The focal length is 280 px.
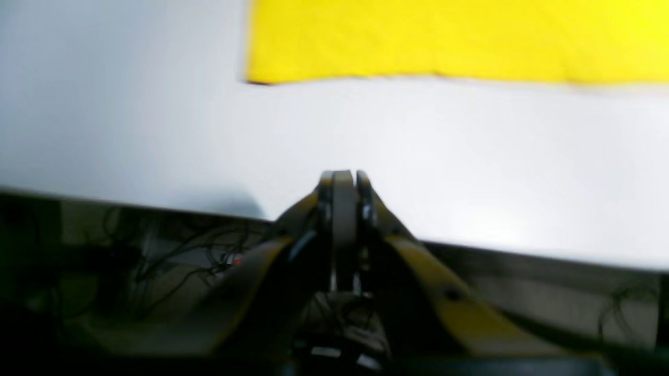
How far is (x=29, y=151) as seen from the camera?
20.5 cm

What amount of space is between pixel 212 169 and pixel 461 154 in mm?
170

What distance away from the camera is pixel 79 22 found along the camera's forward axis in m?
0.222

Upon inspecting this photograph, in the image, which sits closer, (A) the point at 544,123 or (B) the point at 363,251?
(B) the point at 363,251

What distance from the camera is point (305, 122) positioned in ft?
0.653

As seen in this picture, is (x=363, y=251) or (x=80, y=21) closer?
(x=363, y=251)

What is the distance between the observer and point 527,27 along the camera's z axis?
20.5cm

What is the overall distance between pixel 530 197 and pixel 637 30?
0.154 metres

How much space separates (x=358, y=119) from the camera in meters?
0.198

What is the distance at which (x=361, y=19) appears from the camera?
0.212 metres

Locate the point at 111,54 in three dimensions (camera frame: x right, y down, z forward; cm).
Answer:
(-17.6, -10.5, 21.6)

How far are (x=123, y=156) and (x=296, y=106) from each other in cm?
12.8

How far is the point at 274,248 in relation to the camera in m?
0.078

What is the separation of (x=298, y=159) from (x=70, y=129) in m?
0.172

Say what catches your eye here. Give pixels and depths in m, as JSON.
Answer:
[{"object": "T-shirt", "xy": [454, 42], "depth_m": 0.205}]

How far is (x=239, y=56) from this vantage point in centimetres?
21.0

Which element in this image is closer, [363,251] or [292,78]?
[363,251]

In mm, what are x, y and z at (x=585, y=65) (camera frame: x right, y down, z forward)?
(173, -89, 198)
